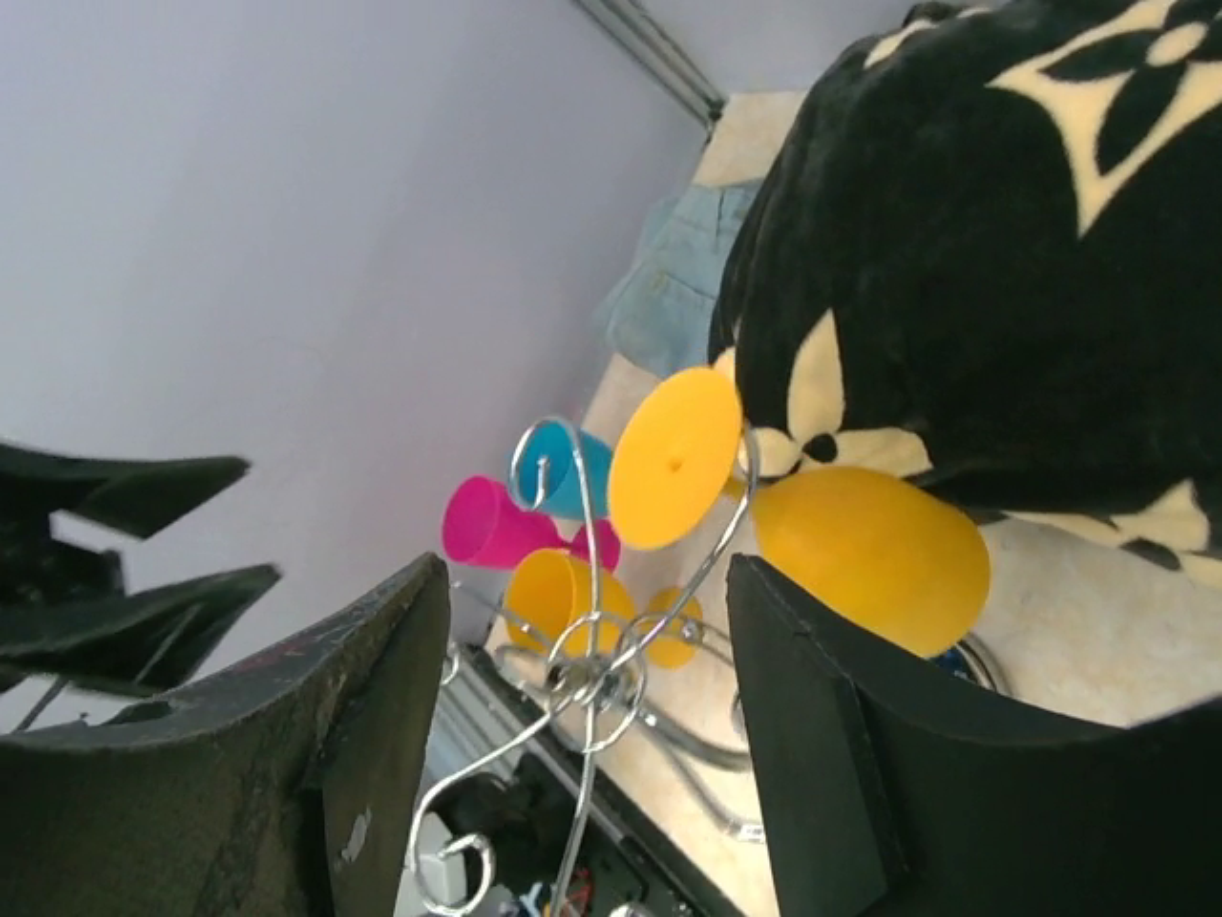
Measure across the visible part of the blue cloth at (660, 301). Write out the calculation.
Physical span ≈ 19.1 cm
Opposite edges: (641, 366), (697, 185)
Apparent span = √((697 - 641)² + (366 - 185)²) = 189 px
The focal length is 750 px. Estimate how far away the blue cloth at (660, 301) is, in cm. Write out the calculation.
Depth = focal length · physical span / apparent span = 750 · 19.1 / 189 = 75.8 cm
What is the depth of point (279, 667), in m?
0.09
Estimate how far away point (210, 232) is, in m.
0.64
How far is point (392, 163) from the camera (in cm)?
70.9
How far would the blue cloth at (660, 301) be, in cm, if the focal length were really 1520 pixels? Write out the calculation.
Depth = focal length · physical span / apparent span = 1520 · 19.1 / 189 = 153.6 cm
